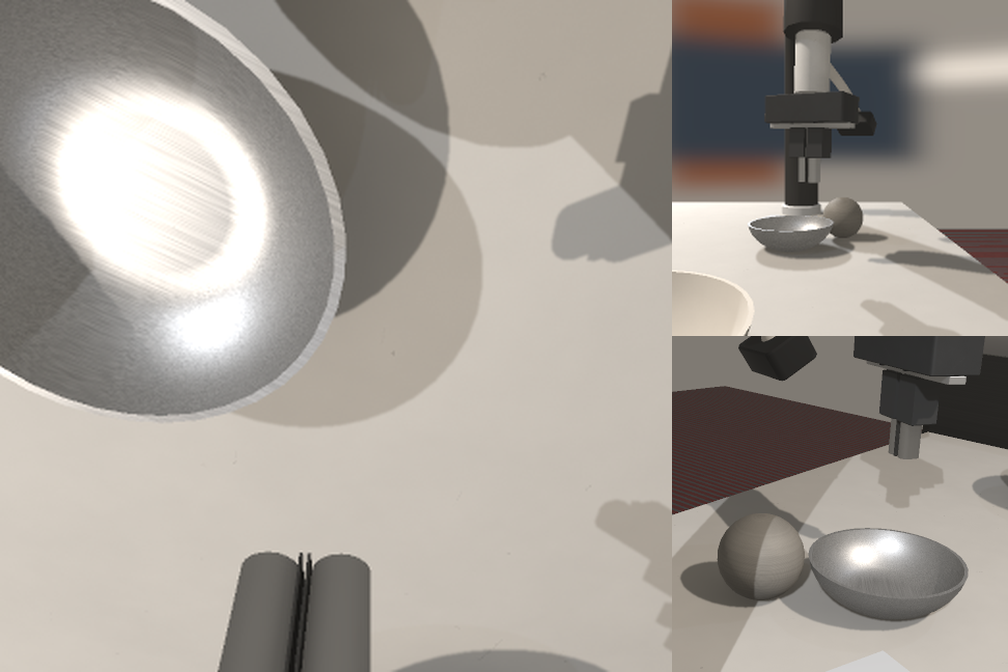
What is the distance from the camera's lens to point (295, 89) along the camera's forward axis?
0.16 meters

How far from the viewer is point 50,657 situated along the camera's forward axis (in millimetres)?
354

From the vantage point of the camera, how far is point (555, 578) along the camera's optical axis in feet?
0.92

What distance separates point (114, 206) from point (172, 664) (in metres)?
0.30

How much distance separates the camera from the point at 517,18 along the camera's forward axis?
14.9 centimetres

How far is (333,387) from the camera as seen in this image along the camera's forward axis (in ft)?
0.73

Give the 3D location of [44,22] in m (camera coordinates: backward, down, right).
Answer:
(-0.144, -0.076, -0.070)

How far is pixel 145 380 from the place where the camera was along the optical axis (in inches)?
7.66

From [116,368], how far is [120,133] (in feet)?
0.24

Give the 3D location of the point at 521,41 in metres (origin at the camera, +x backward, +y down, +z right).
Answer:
(-0.152, -0.079, 0.050)

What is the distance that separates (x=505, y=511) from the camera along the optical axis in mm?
255

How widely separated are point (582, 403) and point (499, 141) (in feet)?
0.36

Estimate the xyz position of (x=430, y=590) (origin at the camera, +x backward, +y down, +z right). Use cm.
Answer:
(-29.2, 13.2, 4.9)

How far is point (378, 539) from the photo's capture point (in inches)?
10.71

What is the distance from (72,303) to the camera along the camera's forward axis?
0.20 m
